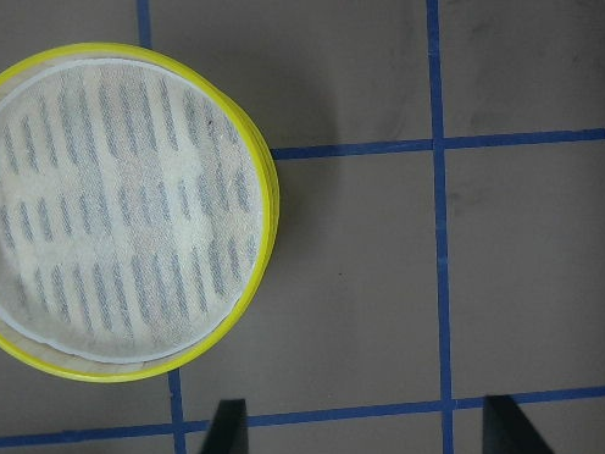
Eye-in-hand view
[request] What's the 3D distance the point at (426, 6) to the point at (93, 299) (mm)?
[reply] 355 mm
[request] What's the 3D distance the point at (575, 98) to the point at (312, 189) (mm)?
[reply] 242 mm
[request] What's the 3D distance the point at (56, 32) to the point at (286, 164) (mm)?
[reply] 219 mm
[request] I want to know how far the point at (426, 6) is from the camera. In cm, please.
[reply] 47.4 cm
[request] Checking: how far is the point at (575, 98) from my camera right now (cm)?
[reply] 48.5 cm
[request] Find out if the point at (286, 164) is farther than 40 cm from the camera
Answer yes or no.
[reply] yes
